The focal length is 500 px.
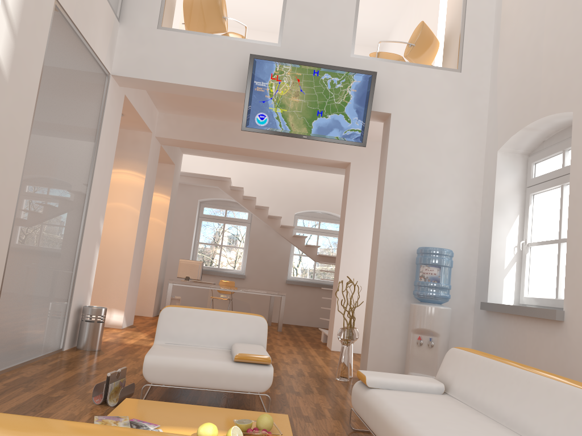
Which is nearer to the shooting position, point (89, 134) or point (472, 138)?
point (89, 134)

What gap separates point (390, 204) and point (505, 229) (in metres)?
1.22

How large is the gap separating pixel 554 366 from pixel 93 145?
15.7 feet

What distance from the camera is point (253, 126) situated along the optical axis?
217 inches

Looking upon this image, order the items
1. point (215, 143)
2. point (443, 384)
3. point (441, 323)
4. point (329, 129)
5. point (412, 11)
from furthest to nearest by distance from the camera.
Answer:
1. point (215, 143)
2. point (412, 11)
3. point (329, 129)
4. point (441, 323)
5. point (443, 384)

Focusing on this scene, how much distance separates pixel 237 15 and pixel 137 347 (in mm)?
4027

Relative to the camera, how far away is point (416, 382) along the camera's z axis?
3.29m

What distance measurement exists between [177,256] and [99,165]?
249 inches

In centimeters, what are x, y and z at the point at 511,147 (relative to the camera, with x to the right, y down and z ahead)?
(234, -75, 535)

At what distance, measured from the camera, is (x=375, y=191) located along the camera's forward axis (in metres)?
8.12

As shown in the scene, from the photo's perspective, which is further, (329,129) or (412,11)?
(412,11)

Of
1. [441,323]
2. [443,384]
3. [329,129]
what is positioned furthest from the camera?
[329,129]

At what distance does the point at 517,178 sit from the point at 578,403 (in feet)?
12.0

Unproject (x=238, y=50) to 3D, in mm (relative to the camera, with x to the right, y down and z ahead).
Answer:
(-593, -1887, 5682)

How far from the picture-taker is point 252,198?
430 inches

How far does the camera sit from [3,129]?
11.4 feet

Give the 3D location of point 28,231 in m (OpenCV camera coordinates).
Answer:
(-2.13, 0.11, 4.10)

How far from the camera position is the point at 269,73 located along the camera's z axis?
17.8 feet

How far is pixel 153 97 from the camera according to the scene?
7370 millimetres

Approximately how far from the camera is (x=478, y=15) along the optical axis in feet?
19.5

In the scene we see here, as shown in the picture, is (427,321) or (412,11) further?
(412,11)

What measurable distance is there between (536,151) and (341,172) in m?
5.65

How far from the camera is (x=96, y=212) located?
18.6 feet
